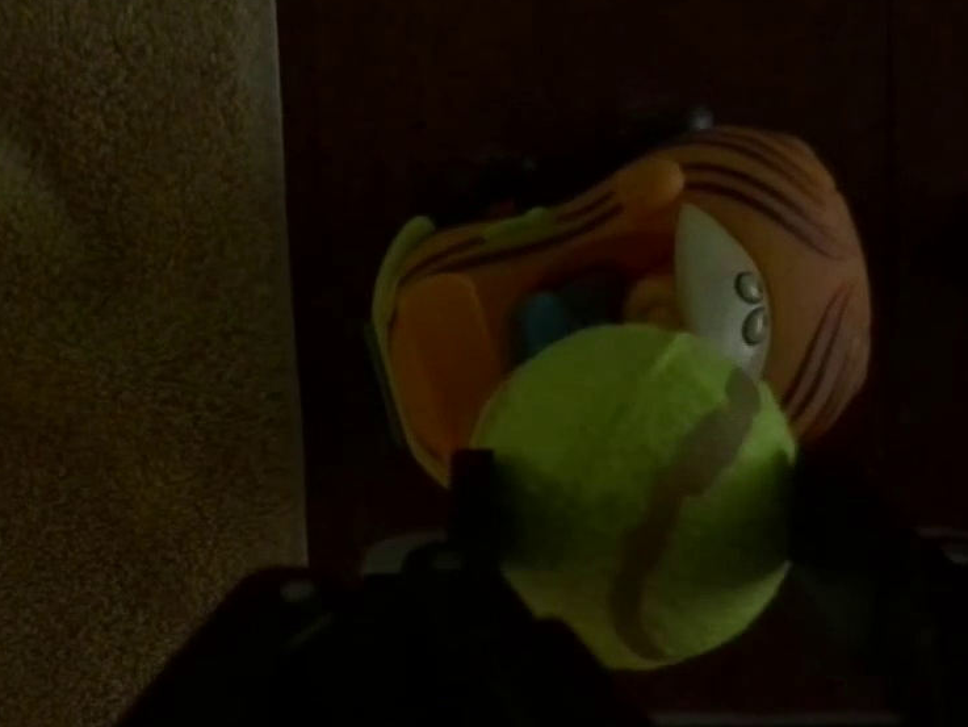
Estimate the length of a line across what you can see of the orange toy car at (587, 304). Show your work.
True size ≈ 11.4 cm
Endpoints: (373, 329), (865, 272)
Size in the image = √((865 - 373)² + (329 - 272)²) = 495 px
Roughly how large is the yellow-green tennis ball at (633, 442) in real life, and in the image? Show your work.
True size ≈ 5.9 cm
Endpoints: (607, 326), (683, 658)
Size in the image = √((683 - 607)² + (658 - 326)²) = 341 px
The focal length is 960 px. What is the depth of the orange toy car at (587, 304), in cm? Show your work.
Depth = focal length × true size / size in the image = 960 × 11.4 / 495 = 22.1 cm
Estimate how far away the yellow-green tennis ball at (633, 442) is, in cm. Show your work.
Depth = focal length × true size / size in the image = 960 × 5.9 / 341 = 16.6 cm
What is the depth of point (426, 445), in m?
0.216
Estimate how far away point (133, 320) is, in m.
0.245
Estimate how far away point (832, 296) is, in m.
0.215
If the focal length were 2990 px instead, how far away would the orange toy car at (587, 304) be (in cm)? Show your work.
Depth = focal length × true size / size in the image = 2990 × 11.4 / 495 = 68.9 cm
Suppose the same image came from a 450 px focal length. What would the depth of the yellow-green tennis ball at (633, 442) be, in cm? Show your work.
Depth = focal length × true size / size in the image = 450 × 5.9 / 341 = 7.8 cm
